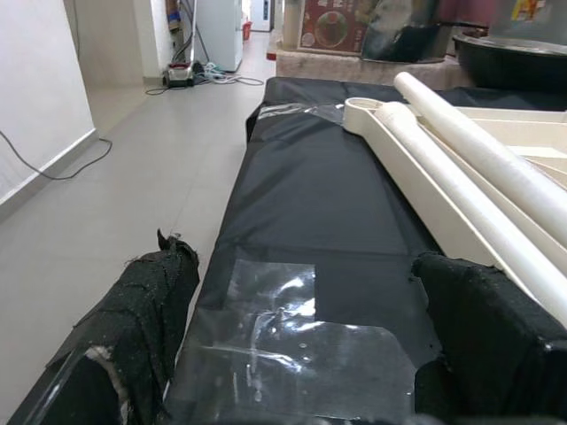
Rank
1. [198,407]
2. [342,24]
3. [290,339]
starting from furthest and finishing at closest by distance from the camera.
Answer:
[342,24] → [290,339] → [198,407]

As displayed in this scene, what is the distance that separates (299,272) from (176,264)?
6.44 inches

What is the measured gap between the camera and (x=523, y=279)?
0.717 feet

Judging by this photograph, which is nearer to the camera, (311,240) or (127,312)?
(127,312)

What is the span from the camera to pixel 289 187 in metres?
0.347

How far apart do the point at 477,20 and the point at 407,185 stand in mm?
819

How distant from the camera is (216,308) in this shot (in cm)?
21.4

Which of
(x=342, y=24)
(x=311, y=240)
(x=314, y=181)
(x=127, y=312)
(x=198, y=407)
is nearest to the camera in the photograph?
(x=127, y=312)

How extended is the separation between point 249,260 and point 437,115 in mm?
285

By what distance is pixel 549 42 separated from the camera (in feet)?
2.270

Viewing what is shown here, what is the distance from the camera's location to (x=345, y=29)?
992 millimetres

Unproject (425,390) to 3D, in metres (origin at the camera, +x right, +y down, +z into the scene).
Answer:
(0.033, 0.042, 0.088)

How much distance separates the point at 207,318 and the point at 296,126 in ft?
1.099

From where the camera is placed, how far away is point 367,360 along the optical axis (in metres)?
0.193

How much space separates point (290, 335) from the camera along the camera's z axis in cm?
20.2

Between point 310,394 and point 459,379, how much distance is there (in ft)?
0.355

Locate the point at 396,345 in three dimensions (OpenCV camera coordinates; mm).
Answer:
(59, 73, 202)

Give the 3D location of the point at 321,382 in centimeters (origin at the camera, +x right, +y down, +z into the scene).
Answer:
(1.5, 8.3, 18.0)

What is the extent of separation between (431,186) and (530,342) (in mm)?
257

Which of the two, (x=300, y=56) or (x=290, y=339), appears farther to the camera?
(x=300, y=56)

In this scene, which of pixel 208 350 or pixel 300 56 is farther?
pixel 300 56

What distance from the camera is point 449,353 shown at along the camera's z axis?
0.284ft

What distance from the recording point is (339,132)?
1.581 ft
